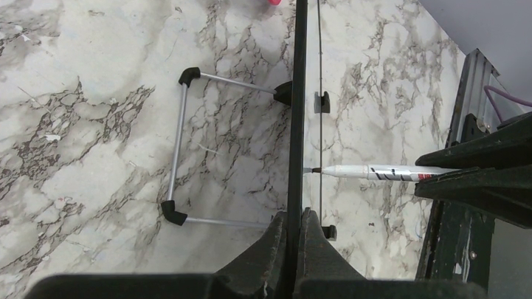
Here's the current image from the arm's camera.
Is the white marker less than 100 mm from where the fingers end? yes
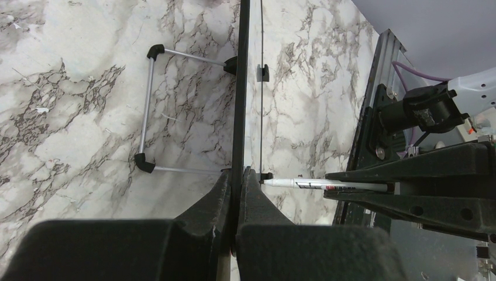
Is the marker less than 200 mm from where the fingers end? yes
